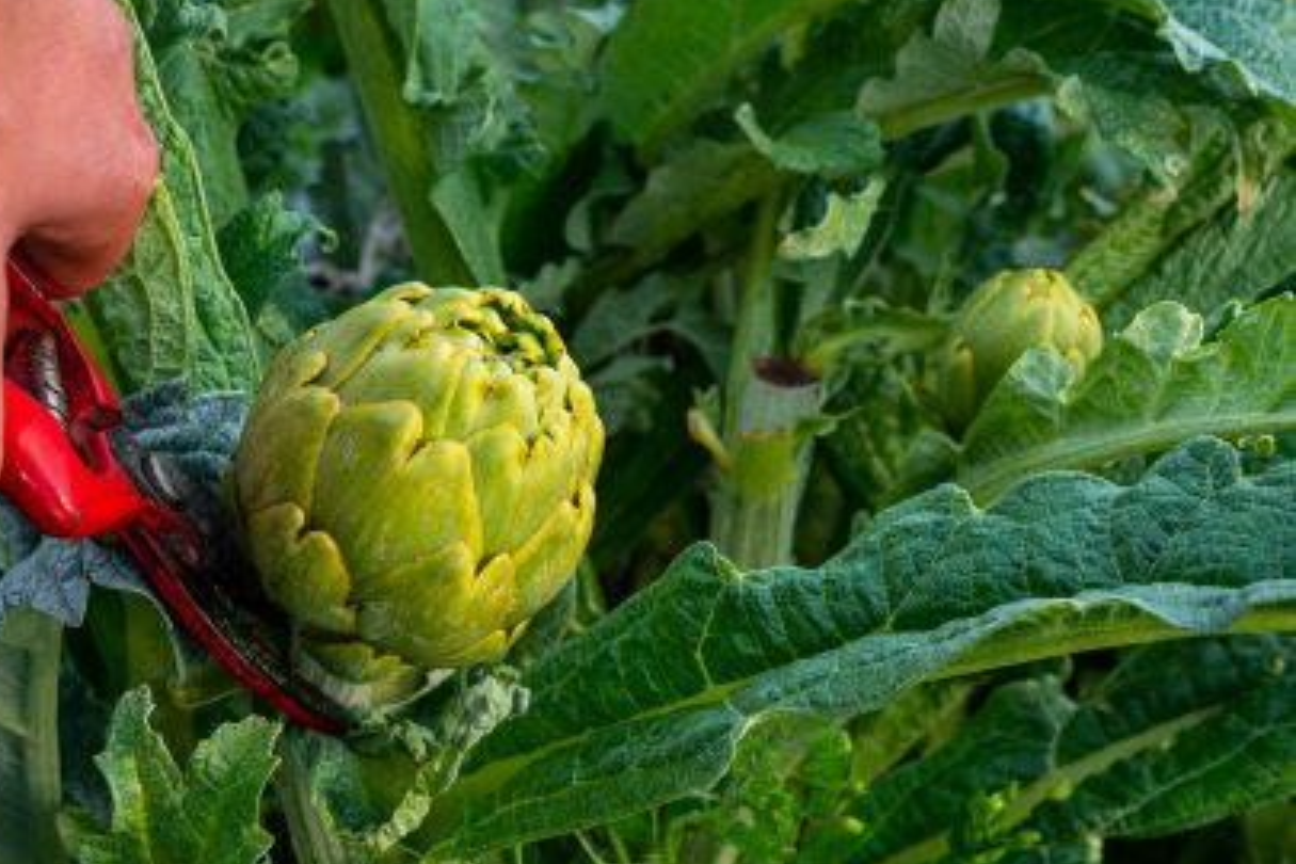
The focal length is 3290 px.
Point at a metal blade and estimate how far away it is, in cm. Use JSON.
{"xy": [216, 587], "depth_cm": 70.9}
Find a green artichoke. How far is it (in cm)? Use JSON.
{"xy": [417, 484], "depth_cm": 66.4}
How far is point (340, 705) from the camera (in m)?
0.71
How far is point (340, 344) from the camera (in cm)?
68.4
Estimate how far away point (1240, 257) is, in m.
0.86
